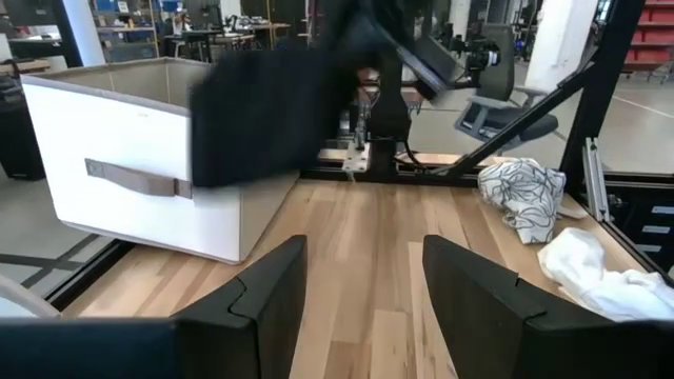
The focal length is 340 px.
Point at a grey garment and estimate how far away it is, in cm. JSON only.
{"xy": [520, 185], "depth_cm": 55.6}
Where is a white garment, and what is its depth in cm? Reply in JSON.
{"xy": [630, 295], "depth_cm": 33.6}
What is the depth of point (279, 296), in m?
0.070
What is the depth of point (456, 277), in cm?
8.3
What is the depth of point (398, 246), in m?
0.510
